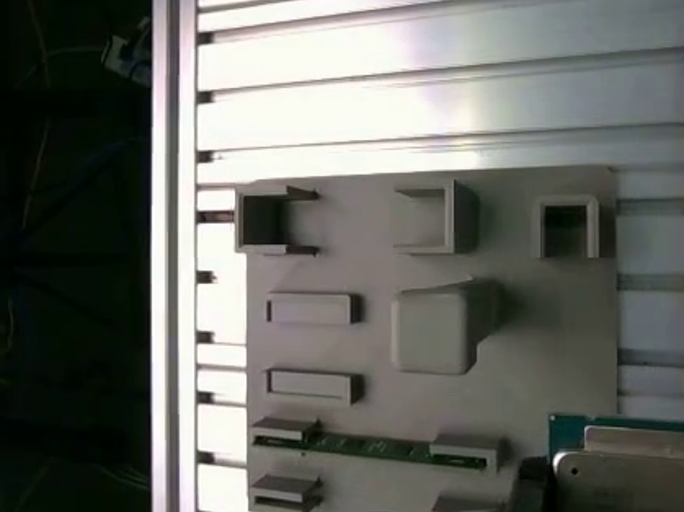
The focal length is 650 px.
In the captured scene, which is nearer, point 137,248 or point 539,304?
point 539,304

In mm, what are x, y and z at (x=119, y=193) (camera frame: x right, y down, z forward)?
(-492, -140, 1445)

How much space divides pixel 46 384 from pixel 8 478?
0.924 ft

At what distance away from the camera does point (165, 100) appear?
419 millimetres

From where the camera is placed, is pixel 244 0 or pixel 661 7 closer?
pixel 661 7

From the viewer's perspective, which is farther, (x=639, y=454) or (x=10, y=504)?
(x=10, y=504)

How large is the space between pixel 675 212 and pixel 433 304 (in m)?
0.15

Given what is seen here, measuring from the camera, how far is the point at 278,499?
37.2 centimetres

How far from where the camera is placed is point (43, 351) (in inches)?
61.31

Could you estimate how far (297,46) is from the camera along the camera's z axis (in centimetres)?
38.7

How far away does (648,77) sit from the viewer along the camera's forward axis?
11.99 inches

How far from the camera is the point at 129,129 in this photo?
143.1cm

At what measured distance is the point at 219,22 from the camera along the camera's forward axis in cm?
40.8

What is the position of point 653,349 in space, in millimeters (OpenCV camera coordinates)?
(149, 45, 305)

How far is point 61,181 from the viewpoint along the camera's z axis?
4.999ft

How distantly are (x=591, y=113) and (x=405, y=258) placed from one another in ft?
0.40

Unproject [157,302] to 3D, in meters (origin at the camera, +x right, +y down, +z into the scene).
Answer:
(-0.122, 0.031, 0.432)

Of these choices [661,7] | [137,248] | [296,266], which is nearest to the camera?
[661,7]

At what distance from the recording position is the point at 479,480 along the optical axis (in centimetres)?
33.6

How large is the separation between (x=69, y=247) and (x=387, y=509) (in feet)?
4.39

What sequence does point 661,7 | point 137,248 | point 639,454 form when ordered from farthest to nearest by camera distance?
point 137,248 > point 661,7 > point 639,454

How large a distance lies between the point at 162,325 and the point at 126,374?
1.10m

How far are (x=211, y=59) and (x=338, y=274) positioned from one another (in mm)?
163
